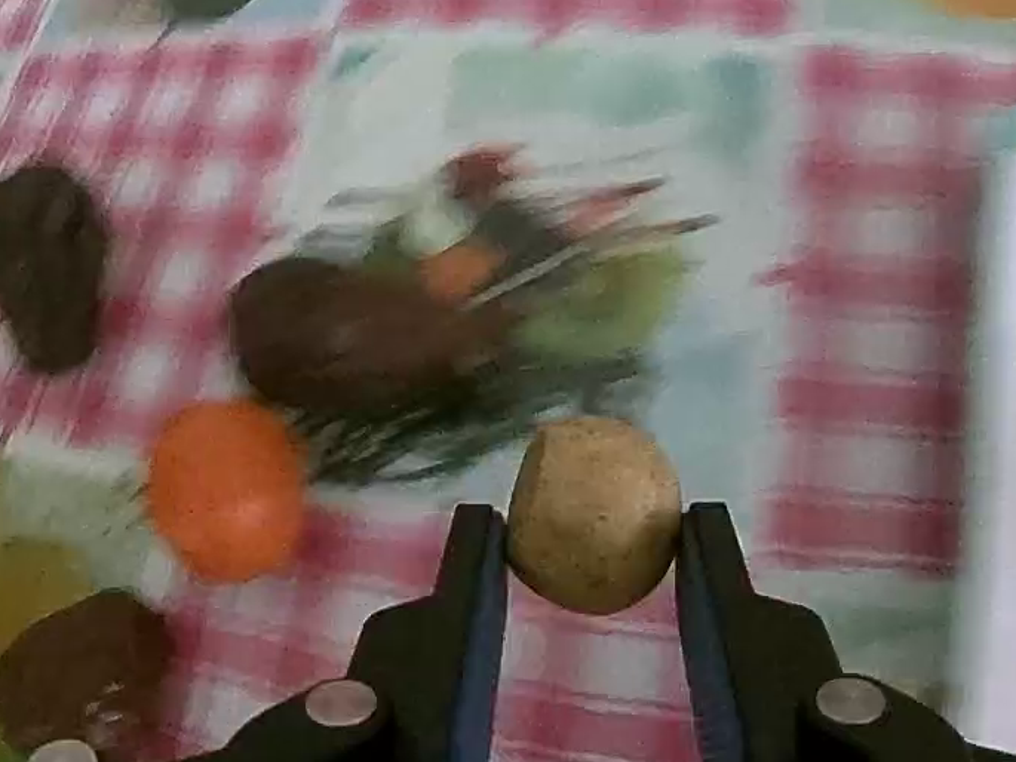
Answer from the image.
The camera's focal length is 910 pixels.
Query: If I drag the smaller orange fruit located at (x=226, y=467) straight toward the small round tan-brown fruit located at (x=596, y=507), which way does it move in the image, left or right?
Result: Right
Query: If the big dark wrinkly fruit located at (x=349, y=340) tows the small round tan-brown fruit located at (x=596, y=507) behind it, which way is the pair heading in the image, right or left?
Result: Left
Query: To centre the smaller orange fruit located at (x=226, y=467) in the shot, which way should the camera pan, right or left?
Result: Left
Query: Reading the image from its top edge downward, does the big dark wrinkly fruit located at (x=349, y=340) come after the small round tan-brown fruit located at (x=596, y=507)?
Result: No
